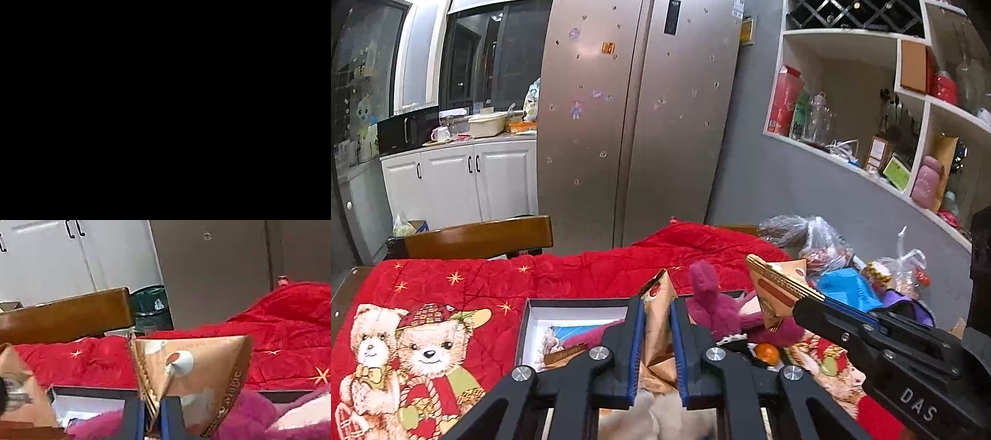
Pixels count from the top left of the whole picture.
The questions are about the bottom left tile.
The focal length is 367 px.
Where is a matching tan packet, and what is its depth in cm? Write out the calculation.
Location: (192, 384)
Opposite edges: (140, 387), (243, 385)
Size in pixels = √((243 - 140)² + (387 - 385)²) = 103 px
Real size ≈ 3.9 cm
Depth = focal length × real size / size in pixels = 367 × 3.9 / 103 = 13.9 cm
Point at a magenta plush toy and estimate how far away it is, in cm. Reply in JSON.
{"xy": [317, 425], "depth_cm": 21.2}
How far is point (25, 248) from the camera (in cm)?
185.0
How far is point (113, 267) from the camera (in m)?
1.81
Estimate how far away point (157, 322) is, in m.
1.58
